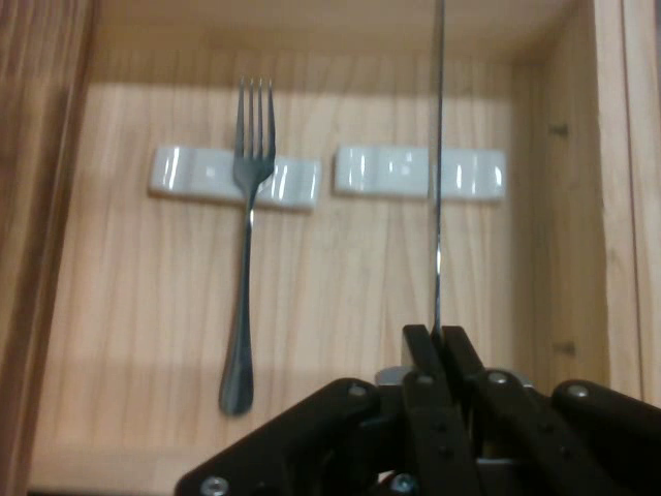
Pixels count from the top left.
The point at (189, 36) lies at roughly 43.9 centimetres from the camera.
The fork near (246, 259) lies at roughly 41.3 centimetres from the camera.
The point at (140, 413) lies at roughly 39.3 centimetres from the camera.
